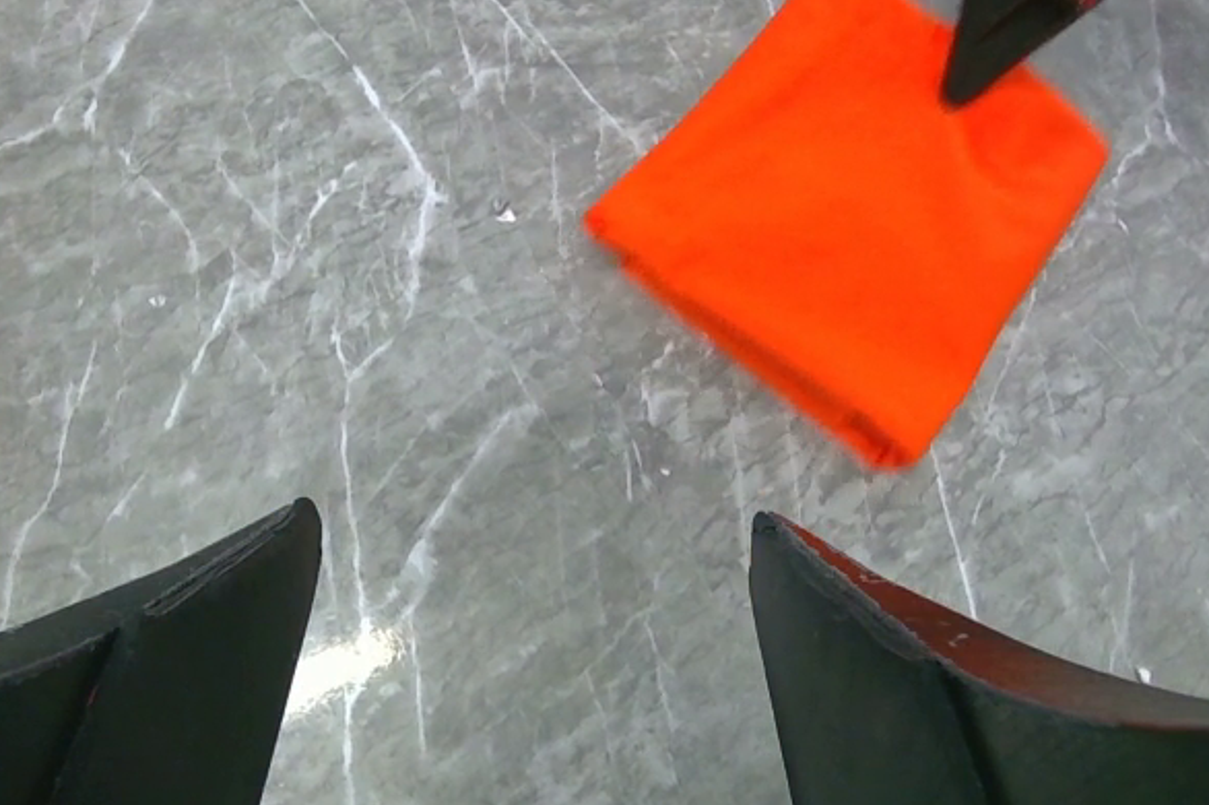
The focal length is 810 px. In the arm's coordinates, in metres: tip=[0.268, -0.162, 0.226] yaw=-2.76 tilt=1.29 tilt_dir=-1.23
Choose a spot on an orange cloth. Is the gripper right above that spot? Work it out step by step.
Orange cloth: at (848, 228)
Going straight down, the gripper lands at: (487, 667)
Error right in the image ≈ 0.177 m
Error up in the image ≈ 0.224 m
Image right, in the arm's axes = (cos(yaw), sin(yaw)) = (cos(-2.76), sin(-2.76)) = (-0.928, -0.372)
Image up, in the arm's axes = (-sin(yaw), cos(yaw)) = (0.372, -0.928)
Move = error right × image right + error up × image up = 0.177 × (-0.928, -0.372) + 0.224 × (0.372, -0.928) = (-0.081, -0.274) m
Target = tip + move = (0.268, -0.162) + (-0.081, -0.274) = (0.187, -0.436) m
Length of the move = √((-0.081)² + (-0.274)²) = 0.286 m
Lined up (within 0.02 m)? 0.286 ≥ 0.02, so no
